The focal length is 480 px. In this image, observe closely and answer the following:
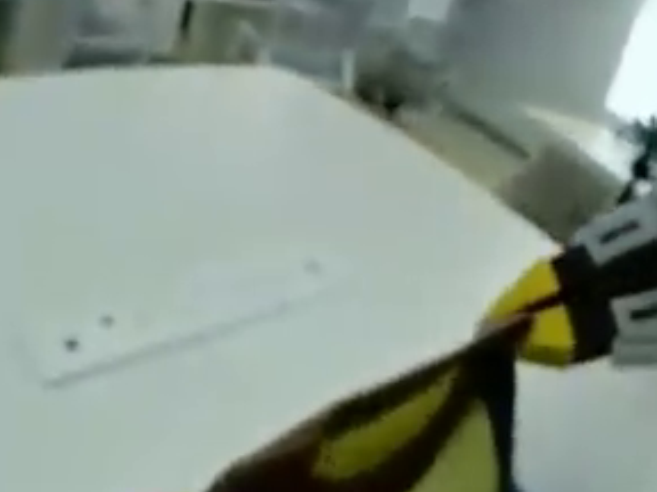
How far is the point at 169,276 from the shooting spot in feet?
1.21

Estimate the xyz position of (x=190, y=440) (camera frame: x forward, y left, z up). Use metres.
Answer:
(0.258, 0.077, -0.114)

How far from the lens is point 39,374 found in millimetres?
250

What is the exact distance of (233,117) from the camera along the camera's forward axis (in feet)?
2.31

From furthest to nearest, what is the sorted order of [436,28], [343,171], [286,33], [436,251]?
[436,28], [286,33], [343,171], [436,251]

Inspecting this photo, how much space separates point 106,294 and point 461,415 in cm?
26.1

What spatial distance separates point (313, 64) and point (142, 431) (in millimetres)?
2234

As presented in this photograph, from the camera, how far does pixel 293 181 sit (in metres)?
0.58

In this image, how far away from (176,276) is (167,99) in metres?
0.42

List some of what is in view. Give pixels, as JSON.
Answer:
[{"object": "garment", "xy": [409, 472]}]

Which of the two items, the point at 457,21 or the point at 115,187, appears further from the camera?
the point at 457,21

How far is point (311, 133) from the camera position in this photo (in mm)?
746

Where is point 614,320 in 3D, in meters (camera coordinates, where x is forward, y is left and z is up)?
(0.195, -0.136, -0.029)

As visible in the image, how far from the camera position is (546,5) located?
12.982ft

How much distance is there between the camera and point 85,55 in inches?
59.40

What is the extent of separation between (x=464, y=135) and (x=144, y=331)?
416.5 cm

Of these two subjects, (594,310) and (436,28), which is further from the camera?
(436,28)

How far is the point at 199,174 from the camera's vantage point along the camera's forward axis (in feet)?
1.71
